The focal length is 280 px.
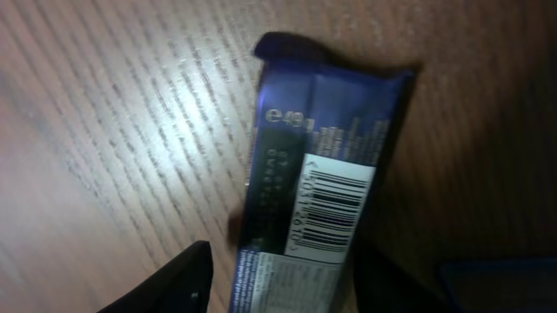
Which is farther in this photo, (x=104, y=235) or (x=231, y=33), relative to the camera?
(x=104, y=235)

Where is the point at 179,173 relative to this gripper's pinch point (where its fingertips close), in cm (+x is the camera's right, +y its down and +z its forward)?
(-3.6, -2.8, 0.7)

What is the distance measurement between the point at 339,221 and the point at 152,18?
0.083m

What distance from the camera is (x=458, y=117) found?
0.080 metres

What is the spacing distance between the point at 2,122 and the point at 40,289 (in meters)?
0.085

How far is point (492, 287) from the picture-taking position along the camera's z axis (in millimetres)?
93

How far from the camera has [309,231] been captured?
8.0cm

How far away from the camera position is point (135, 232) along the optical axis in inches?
4.53

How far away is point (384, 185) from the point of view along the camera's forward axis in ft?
0.297

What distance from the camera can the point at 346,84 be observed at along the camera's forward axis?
0.069m

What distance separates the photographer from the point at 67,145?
10.7 cm

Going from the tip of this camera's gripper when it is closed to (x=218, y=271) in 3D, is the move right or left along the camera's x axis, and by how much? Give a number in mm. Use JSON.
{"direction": "left", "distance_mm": 25}

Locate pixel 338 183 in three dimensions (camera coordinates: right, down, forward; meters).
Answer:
(0.015, 0.007, 0.075)

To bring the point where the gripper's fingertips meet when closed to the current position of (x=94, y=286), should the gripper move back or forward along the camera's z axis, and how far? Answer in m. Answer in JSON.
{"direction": "forward", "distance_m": 0.035}

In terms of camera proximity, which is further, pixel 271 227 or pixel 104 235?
pixel 104 235

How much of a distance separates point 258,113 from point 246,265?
1.81 inches

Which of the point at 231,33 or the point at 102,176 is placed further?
the point at 102,176

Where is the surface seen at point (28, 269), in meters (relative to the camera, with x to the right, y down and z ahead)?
(-0.121, 0.054, 0.134)

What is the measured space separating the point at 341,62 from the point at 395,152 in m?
0.032

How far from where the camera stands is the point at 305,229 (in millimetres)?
80

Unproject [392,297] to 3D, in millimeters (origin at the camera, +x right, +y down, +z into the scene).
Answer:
(26, 32, 64)

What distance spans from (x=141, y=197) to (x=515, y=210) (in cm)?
12.8

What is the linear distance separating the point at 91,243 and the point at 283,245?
92 mm

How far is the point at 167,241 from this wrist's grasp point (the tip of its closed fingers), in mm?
48

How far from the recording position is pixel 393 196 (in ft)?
0.299
